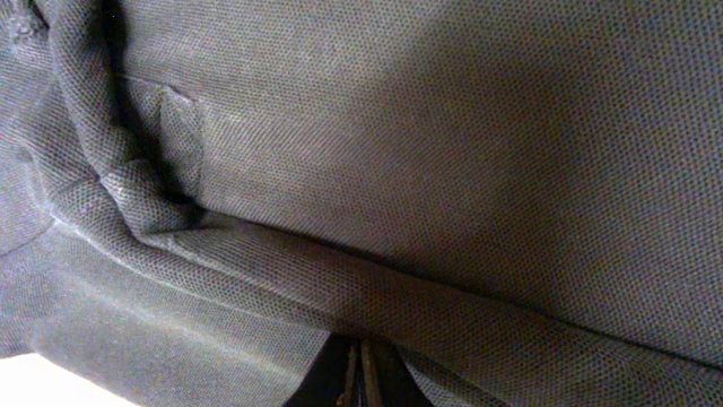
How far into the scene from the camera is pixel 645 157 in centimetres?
6.7

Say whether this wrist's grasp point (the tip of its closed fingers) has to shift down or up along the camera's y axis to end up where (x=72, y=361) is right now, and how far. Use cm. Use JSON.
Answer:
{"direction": "down", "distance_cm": 2.7}

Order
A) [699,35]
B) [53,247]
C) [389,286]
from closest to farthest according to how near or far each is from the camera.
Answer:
[699,35], [389,286], [53,247]

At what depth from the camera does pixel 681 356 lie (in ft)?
0.24

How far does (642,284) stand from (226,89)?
0.332 feet

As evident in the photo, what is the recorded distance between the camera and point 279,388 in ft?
0.37

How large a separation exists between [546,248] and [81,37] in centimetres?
12.2

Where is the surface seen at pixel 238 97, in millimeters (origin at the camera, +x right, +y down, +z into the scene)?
(-29, -25, 89)

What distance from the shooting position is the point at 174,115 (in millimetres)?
96

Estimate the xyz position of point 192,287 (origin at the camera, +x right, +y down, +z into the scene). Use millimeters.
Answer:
(-44, 23, 97)

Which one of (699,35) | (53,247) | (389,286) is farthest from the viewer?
(53,247)

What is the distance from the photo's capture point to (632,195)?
7.0cm

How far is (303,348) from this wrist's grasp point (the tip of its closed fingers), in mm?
16

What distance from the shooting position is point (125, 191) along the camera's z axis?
0.305 ft

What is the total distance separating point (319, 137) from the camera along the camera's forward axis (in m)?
0.09

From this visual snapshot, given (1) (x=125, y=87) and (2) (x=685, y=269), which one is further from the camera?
(1) (x=125, y=87)

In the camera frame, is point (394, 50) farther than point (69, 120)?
No

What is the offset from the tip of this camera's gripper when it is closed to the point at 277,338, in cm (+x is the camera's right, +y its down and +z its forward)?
(-2.3, 0.4, 0.8)

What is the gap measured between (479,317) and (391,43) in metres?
0.06

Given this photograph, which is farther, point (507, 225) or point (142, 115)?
point (142, 115)

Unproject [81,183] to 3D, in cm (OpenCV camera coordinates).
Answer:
(-7.2, -0.5, 9.4)

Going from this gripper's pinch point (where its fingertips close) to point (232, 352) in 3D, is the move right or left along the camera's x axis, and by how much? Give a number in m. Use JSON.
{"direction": "left", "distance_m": 0.039}

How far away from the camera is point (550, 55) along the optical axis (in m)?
0.07

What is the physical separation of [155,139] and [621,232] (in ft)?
0.38

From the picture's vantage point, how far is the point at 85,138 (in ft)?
0.30

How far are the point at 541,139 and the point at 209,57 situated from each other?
7.8 cm

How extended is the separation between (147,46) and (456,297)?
101mm
